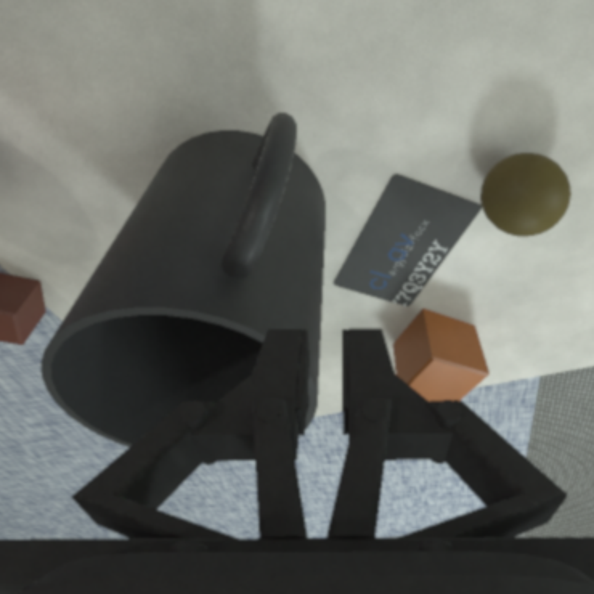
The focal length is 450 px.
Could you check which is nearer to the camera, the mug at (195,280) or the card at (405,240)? Of the mug at (195,280) and the card at (405,240), nearest the camera position is the mug.
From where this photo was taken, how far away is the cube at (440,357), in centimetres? The range from the camera to the cube at (440,357) is 26.0 centimetres.
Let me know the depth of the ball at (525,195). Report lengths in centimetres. The camera sees the ball at (525,195) at a depth of 18.0 centimetres.
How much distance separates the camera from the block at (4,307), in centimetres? The camera is separated from the block at (4,307) by 27.4 centimetres.
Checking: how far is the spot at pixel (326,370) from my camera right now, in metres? Measured from the camera, the spot at pixel (326,370) is 0.342 metres away.
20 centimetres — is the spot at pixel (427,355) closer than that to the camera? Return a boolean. False
